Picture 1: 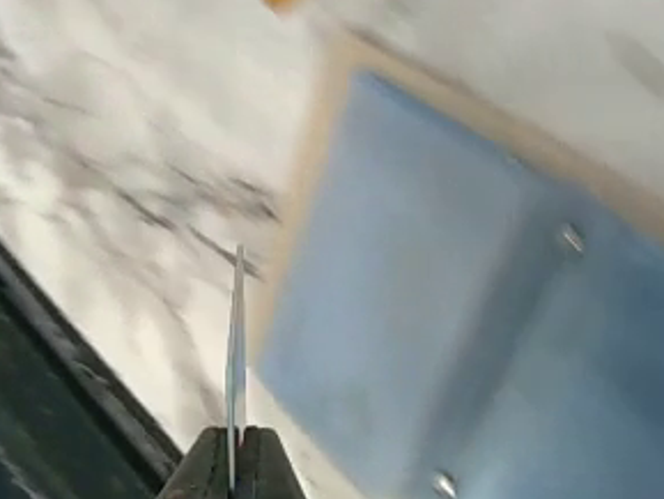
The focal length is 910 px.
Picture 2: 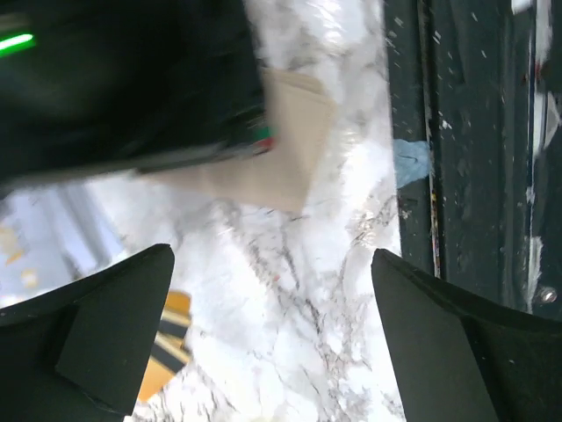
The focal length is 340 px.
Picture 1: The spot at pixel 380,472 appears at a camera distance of 0.231 metres.
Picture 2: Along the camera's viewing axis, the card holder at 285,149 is 0.216 metres out.
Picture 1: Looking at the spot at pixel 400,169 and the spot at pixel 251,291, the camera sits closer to the spot at pixel 400,169.
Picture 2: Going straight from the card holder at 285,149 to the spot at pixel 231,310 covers 0.119 metres.
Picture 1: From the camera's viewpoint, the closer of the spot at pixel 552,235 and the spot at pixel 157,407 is the spot at pixel 552,235.
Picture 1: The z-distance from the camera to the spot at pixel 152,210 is 0.305 metres.
